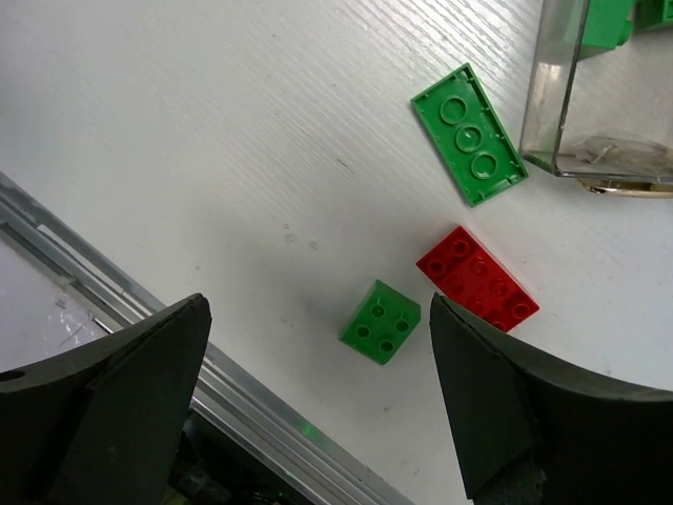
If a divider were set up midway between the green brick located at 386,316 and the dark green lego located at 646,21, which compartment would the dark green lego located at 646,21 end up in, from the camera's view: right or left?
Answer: right
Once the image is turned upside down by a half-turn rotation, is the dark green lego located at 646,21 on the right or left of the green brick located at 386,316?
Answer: left
